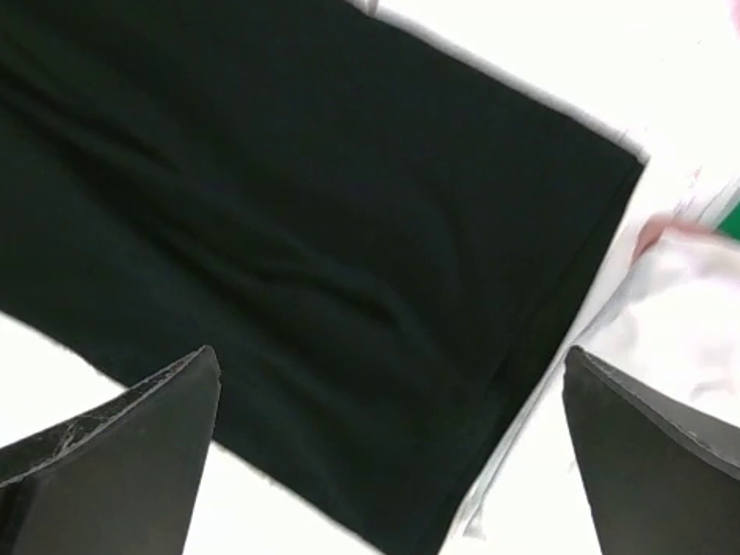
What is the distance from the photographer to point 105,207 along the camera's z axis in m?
0.309

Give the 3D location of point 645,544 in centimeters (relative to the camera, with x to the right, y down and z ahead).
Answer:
(4.6, 4.5, 10.0)

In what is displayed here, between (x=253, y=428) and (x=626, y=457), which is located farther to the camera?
(x=253, y=428)

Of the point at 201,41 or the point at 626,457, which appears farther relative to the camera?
the point at 201,41

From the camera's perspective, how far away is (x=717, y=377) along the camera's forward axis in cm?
24.2

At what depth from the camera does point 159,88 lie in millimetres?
315

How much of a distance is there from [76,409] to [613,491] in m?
0.306

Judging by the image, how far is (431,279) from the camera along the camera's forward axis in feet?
1.046

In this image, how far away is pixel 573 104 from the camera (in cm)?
31.7

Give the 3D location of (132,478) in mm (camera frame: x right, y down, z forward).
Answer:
(-39, 33, 103)

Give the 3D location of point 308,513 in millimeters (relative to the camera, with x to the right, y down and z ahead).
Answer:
(-34, 130, 337)

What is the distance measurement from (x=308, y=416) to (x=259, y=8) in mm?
211

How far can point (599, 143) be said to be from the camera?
1.028ft

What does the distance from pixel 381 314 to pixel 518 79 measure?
14.2 cm

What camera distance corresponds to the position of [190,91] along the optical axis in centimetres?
31.6

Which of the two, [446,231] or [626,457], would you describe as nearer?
[626,457]

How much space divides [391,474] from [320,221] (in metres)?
0.137

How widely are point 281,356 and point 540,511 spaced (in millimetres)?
147

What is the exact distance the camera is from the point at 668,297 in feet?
0.851

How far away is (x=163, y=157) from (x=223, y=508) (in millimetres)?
191

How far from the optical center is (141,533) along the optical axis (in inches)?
4.18
